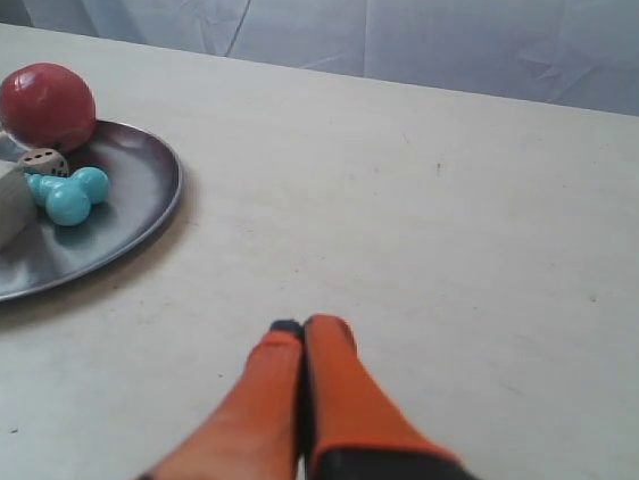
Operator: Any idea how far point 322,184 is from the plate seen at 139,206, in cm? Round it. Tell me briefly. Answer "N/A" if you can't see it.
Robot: Best guess: 16 centimetres.
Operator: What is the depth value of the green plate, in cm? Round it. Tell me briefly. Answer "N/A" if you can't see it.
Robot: N/A
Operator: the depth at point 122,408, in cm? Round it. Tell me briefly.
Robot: Close to 31 centimetres.
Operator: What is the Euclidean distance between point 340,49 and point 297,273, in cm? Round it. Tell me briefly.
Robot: 51 centimetres or so.
